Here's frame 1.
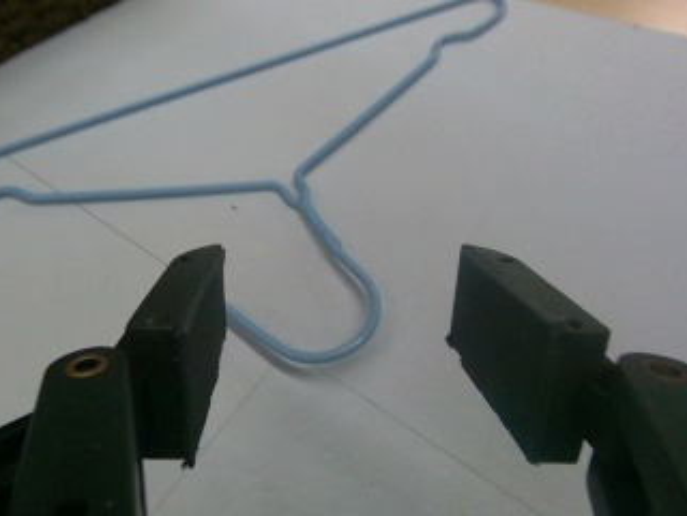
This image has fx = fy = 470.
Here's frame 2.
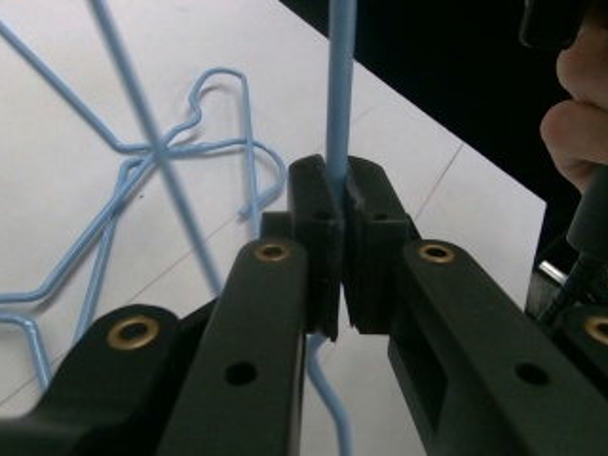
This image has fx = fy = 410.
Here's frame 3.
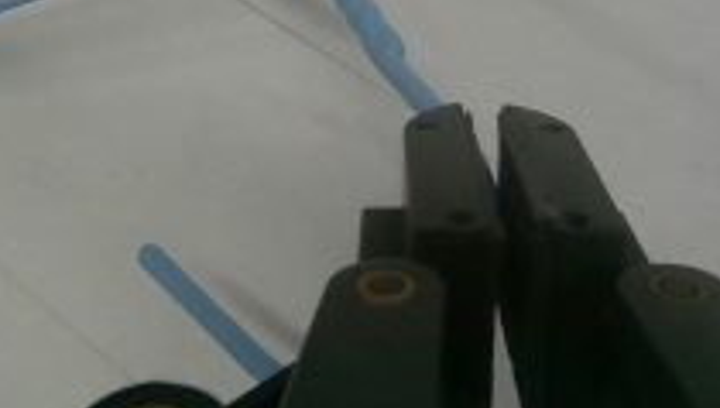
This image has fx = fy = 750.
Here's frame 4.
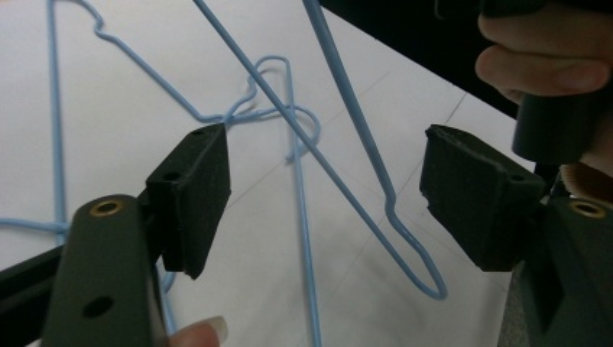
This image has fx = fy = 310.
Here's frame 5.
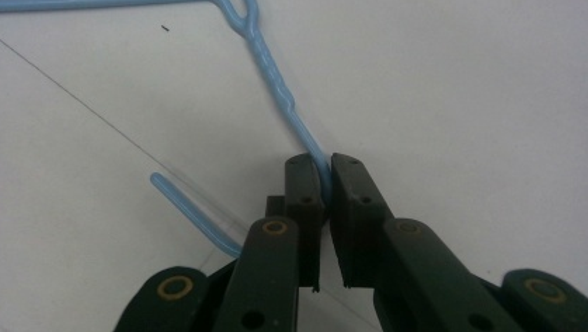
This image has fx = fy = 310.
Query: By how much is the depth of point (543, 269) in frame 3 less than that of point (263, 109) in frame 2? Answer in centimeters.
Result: 24.9 cm
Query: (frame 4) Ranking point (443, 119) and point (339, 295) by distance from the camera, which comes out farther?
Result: Point (443, 119)
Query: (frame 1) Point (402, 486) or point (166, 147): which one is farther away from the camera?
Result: Point (166, 147)
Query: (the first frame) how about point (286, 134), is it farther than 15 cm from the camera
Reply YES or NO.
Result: YES
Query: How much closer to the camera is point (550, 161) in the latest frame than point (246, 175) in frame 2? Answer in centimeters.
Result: 16.8 cm
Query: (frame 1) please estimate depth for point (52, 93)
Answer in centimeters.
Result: Approximately 27.7 cm
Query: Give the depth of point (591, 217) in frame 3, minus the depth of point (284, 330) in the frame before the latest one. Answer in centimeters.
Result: -10.7 cm
